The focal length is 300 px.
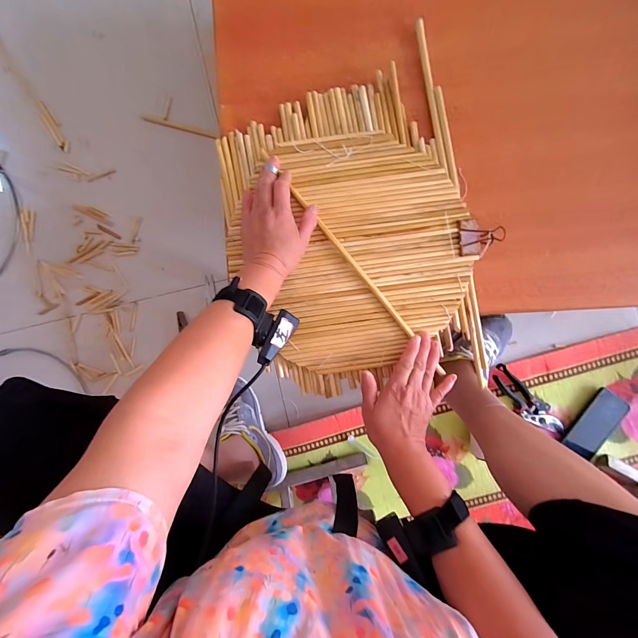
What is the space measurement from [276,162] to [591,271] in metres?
0.481

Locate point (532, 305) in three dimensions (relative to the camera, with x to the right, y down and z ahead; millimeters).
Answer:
(315, -20, 448)

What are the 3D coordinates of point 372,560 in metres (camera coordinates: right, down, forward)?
(0.053, 0.240, 0.301)

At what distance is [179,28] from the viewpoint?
2.329 ft

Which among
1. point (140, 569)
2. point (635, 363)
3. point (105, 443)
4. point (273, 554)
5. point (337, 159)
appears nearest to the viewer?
point (140, 569)

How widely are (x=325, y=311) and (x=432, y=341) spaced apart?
0.158 metres

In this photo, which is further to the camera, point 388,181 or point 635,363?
point 635,363

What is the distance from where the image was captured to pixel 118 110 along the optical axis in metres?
0.726

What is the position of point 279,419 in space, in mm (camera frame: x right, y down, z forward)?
(-92, 234, 704)

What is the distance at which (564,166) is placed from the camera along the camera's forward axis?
0.440 metres

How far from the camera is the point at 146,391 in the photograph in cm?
25.3

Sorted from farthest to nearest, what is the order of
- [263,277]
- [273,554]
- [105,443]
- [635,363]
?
[635,363] → [263,277] → [273,554] → [105,443]

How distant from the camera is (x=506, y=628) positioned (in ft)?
0.887

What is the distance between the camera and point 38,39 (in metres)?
0.716

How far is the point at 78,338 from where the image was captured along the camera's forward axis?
752 mm

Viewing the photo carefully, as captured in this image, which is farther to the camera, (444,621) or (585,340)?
(585,340)

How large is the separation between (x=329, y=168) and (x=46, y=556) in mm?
462

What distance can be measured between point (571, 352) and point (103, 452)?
2.737 ft

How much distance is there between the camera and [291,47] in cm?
46.1

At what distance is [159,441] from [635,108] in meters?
0.699

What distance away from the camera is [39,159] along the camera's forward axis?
73.8 centimetres

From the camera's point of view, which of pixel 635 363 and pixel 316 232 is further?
pixel 635 363

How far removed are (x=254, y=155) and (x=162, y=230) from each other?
38.7 centimetres
